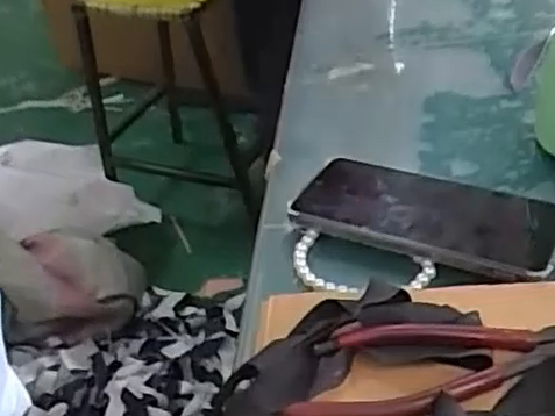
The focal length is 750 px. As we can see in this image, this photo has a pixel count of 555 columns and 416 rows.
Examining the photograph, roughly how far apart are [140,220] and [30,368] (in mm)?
501

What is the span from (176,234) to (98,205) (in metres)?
0.181

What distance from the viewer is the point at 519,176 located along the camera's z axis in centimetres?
50.6

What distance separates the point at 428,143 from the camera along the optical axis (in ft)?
1.815

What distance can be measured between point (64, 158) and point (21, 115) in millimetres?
485

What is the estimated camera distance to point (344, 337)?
0.371 meters

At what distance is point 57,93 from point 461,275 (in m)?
2.305

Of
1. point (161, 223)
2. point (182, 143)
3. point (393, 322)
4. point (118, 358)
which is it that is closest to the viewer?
point (393, 322)

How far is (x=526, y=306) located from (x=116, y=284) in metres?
1.146

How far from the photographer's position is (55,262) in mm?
1436

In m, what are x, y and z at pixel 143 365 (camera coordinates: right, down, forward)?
(-0.236, 0.279, 1.337)

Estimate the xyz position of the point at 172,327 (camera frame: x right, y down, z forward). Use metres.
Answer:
(-0.205, 0.235, 1.483)

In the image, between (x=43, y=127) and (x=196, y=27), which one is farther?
(x=43, y=127)

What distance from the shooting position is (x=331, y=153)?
1.738 ft

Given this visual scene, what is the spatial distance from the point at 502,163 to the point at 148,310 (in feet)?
3.779

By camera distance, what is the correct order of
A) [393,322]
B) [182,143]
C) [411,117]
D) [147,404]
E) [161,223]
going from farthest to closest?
[182,143] → [161,223] → [147,404] → [411,117] → [393,322]

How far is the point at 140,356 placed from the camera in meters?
1.376

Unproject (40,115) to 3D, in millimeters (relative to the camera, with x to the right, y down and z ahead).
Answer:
(-746, -291, 2413)

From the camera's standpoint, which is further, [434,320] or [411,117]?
[411,117]

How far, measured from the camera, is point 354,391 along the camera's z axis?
35.9 centimetres

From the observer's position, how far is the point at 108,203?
5.510 feet

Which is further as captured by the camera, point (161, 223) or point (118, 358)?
point (161, 223)

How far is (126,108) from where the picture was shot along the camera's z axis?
2.567m
